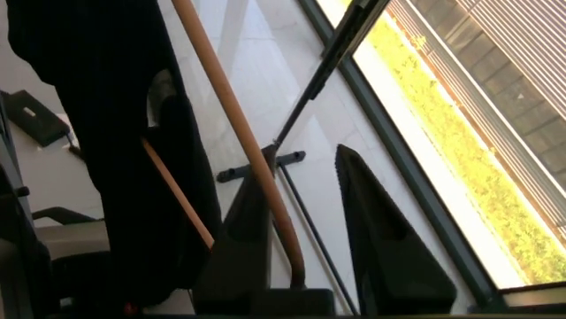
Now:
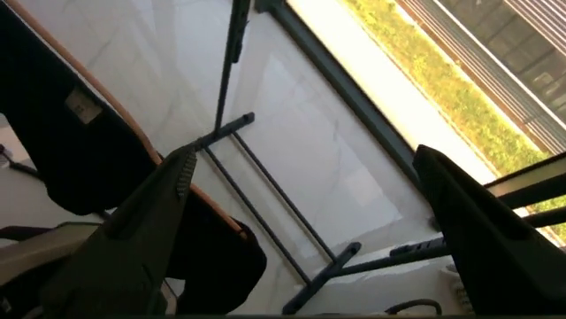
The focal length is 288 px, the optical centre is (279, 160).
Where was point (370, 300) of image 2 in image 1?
out of view
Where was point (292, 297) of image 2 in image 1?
out of view
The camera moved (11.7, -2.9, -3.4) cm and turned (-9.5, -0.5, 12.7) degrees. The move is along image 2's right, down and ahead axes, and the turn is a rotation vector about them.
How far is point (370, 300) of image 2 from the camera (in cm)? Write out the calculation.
In image 1: out of view, so can't triangulate
Estimated depth ≈ 96.0 cm
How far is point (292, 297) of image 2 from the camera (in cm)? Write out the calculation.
In image 1: out of view, so can't triangulate
Estimated depth ≈ 92.9 cm
